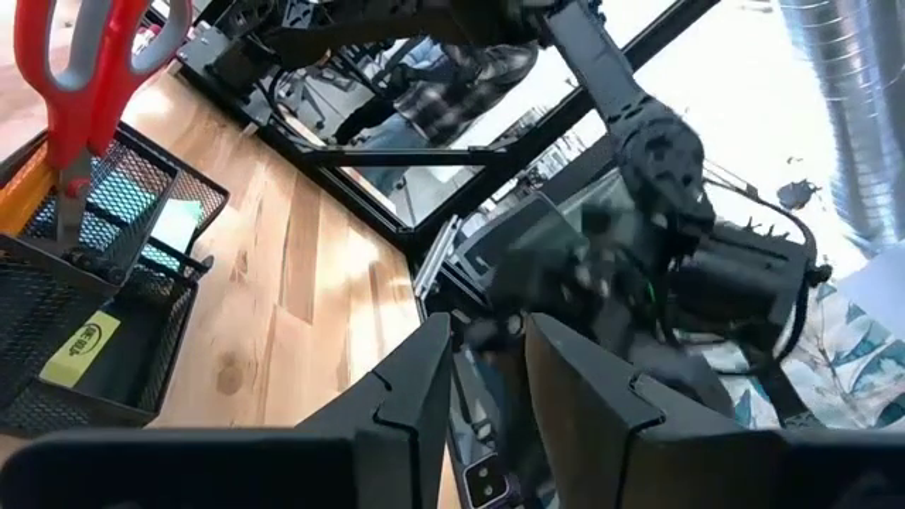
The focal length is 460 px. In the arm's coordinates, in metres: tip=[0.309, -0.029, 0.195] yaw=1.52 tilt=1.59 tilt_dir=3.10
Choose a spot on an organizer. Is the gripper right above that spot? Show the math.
Organizer: pixel (51, 294)
Going straight down, the gripper lands: below the image
Gap right in the image: about -0.097 m
Gap up in the image: about 0.053 m
Image right, in the arm's axes = (cos(yaw), sin(yaw)) = (cos(1.52), sin(1.52)) = (0.051, 0.999)
Image up, in the arm's axes = (-sin(yaw), cos(yaw)) = (-0.999, 0.051)
Move = gap right * image right + gap up * image up = -0.097 * (0.051, 0.999) + 0.053 * (-0.999, 0.051) = (-0.058, -0.094) m
New position = tip + move = (0.309, -0.029) + (-0.058, -0.094) = (0.251, -0.123) m
Distance to move = sqrt((-0.058)^2 + (-0.094)^2) = 0.110 m
Lined up (within 0.02 m)? 0.110 >= 0.02, so no
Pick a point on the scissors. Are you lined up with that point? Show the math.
Scissors: pixel (86, 92)
Going straight down, the gripper lands: below the image
Gap right in the image: about -0.152 m
Gap up in the image: about 0.102 m
Image right, in the arm's axes = (cos(yaw), sin(yaw)) = (cos(1.52), sin(1.52)) = (0.051, 0.999)
Image up, in the arm's axes = (-sin(yaw), cos(yaw)) = (-0.999, 0.051)
Move = gap right * image right + gap up * image up = -0.152 * (0.051, 0.999) + 0.102 * (-0.999, 0.051) = (-0.110, -0.147) m
New position = tip + move = (0.309, -0.029) + (-0.110, -0.147) = (0.199, -0.176) m
Distance to move = sqrt((-0.110)^2 + (-0.147)^2) = 0.184 m
Lined up (within 0.02 m)? 0.184 >= 0.02, so no
